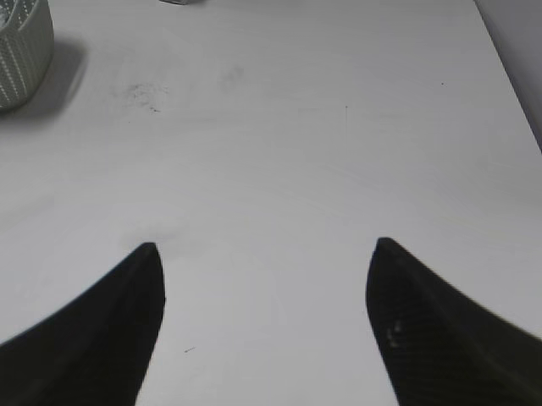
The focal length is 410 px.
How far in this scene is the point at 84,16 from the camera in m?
0.526

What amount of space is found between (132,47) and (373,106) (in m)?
0.290

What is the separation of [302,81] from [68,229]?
0.947 ft

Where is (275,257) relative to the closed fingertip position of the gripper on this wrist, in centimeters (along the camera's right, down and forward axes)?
(0.3, 3.2, 22.2)

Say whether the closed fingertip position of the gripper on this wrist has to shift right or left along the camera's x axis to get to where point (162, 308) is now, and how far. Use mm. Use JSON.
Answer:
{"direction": "left", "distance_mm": 30}

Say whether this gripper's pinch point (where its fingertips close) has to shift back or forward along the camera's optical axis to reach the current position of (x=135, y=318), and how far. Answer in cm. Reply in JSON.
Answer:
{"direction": "back", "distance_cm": 2.3}

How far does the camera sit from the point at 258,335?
30.4 centimetres

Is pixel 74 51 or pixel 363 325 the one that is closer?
pixel 363 325

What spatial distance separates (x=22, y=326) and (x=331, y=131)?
31.7cm

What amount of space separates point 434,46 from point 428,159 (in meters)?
0.194

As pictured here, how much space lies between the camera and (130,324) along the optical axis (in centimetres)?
9.5

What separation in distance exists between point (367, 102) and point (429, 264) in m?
0.197

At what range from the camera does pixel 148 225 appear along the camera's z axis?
13.91 inches

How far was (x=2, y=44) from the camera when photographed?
1.175ft

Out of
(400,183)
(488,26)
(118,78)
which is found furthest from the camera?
(488,26)

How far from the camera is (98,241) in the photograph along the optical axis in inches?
13.45

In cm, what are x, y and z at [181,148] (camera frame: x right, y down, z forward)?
(-8.9, -3.8, 40.7)

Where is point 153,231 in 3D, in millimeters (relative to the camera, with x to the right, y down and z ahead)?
(-100, 37, 350)

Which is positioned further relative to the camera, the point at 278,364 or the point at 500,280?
the point at 500,280

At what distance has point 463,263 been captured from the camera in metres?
0.350

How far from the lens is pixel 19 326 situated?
0.298 metres

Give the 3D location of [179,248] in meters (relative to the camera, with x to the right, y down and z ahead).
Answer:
(-0.077, 0.050, 0.343)

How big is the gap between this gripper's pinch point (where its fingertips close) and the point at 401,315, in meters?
0.039

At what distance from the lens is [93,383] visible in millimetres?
76

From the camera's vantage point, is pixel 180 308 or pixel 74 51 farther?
pixel 74 51

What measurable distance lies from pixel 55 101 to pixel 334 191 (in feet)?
0.990

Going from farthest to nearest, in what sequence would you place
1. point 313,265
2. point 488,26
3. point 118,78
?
point 488,26
point 118,78
point 313,265
